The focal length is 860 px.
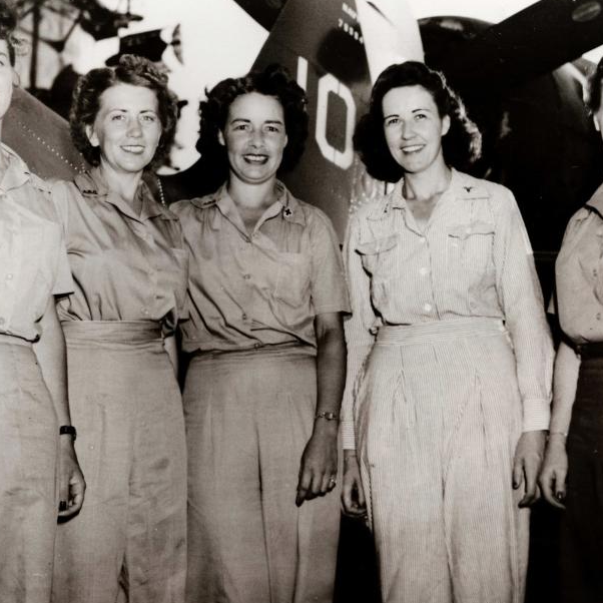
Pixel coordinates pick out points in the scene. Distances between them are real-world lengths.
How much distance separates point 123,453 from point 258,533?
49cm

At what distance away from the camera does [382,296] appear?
278 cm

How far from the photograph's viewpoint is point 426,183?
2.87 metres

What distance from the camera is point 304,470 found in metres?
2.75

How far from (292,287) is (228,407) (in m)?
0.44

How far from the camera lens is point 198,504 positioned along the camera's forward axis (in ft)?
8.98

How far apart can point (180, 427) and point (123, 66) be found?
1.21m

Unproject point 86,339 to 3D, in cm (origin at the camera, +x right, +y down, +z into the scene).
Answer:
(-67, 12, 267)

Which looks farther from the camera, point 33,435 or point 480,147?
point 480,147

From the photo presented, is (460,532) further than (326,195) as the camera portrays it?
No

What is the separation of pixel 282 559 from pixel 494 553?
65cm

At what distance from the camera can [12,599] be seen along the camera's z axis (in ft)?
8.07

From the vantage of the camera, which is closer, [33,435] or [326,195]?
[33,435]

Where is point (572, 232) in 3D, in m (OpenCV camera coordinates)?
(0.89, -0.23, 2.83)

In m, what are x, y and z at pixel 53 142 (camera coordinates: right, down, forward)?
(-0.84, -0.54, 2.92)

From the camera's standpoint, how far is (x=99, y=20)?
2928 millimetres

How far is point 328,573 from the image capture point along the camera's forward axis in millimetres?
2739

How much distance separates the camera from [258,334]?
9.18ft

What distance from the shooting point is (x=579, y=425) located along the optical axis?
265 cm

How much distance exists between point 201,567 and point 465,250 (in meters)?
1.30

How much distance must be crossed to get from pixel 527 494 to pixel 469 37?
154cm
